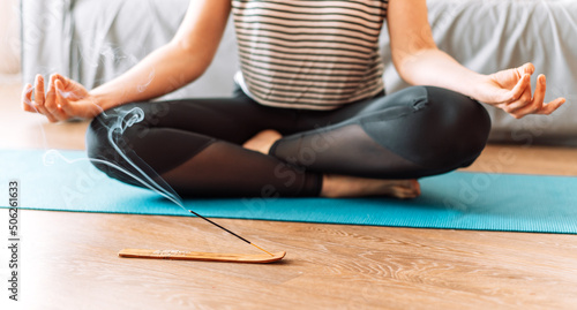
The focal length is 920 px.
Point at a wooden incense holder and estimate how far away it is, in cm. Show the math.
Pixel: (201, 256)
Opposite edges: (118, 254), (282, 258)
Apparent size = √((282 − 118)² + (258 − 254)²) = 164 px
Real size ≈ 23.6 cm
Distance from the camera = focal length × real size ÷ apparent size = 920 × 23.6 ÷ 164 = 132.4 cm
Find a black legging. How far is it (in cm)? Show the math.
Pixel: (301, 149)
Opposite edges: (90, 152), (488, 131)
Apparent size = √((488 − 90)² + (152 − 131)²) = 399 px
Real size ≈ 71.6 cm
Distance from the camera = focal length × real size ÷ apparent size = 920 × 71.6 ÷ 399 = 165.1 cm
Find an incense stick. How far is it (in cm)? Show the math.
Pixel: (230, 232)
Opposite edges: (188, 210), (274, 255)
Apparent size = √((274 − 188)² + (255 − 210)²) = 97 px
Real size ≈ 13.9 cm
Distance from the camera = focal length × real size ÷ apparent size = 920 × 13.9 ÷ 97 = 131.8 cm
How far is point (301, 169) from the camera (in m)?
1.711
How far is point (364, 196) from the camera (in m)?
1.728
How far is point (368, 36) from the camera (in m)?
1.718
